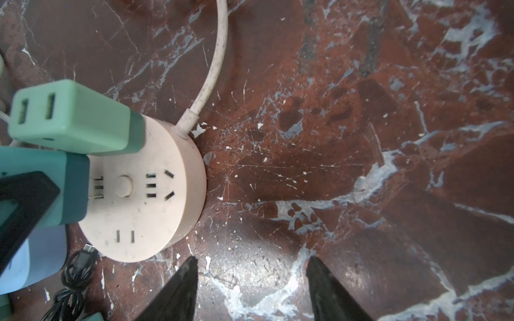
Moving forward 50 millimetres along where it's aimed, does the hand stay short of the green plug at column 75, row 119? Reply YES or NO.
NO
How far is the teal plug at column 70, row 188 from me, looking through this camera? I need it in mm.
approx. 108 millimetres
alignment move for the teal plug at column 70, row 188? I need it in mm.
left by 106 millimetres, up by 26 millimetres
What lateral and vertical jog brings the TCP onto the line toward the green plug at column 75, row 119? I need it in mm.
left by 79 millimetres, up by 67 millimetres
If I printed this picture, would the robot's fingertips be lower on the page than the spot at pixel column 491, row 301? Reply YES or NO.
NO
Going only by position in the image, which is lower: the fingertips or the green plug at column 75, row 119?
the fingertips
